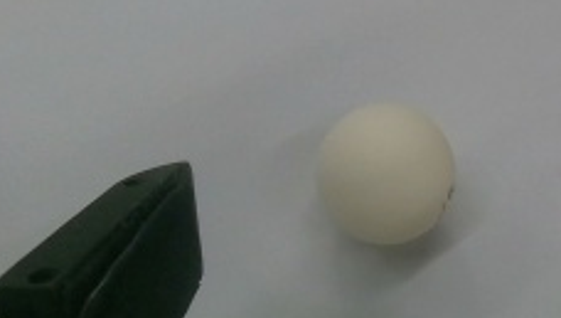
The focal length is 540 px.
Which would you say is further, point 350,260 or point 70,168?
point 70,168

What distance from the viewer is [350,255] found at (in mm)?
159

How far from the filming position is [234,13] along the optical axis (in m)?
0.218

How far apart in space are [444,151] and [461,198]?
36 millimetres

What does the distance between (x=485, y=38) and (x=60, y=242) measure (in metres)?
0.182

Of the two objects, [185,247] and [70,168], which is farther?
[70,168]

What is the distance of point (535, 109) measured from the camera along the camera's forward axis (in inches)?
7.31

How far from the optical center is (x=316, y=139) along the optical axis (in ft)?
0.601

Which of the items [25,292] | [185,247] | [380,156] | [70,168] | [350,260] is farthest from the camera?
[70,168]

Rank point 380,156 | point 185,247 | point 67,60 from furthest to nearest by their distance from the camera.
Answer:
1. point 67,60
2. point 380,156
3. point 185,247

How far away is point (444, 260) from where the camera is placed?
0.513 feet

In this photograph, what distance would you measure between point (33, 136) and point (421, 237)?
130 mm

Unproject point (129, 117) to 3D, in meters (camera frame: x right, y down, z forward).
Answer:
(-0.050, -0.014, 0.192)

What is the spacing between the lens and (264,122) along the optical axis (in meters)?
0.188

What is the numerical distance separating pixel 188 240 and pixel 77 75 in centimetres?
13.1

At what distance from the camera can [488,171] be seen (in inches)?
6.78

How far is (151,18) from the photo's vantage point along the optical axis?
0.219 meters

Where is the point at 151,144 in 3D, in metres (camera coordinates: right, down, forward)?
(-0.041, -0.005, 0.185)

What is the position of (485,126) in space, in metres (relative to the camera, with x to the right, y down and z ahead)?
(0.074, -0.012, 0.183)

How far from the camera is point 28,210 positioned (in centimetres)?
17.4

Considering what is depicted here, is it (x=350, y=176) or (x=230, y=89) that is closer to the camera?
(x=350, y=176)

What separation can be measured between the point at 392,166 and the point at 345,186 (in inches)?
0.52

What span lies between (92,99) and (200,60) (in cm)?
3.9
